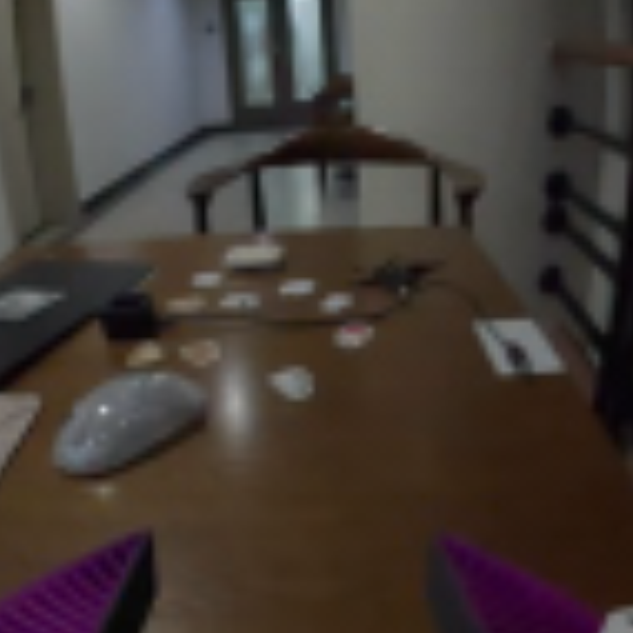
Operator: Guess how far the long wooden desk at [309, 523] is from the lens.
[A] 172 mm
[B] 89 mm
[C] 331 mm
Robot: C
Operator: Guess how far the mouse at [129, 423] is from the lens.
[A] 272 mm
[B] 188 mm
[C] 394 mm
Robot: C
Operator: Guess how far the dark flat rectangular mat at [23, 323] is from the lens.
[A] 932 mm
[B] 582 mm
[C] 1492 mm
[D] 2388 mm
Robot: B
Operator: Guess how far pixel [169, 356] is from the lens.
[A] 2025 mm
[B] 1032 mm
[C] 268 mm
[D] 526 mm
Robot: D
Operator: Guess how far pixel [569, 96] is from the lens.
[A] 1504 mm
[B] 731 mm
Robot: A
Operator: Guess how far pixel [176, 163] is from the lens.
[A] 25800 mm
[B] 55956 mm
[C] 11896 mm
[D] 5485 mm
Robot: D
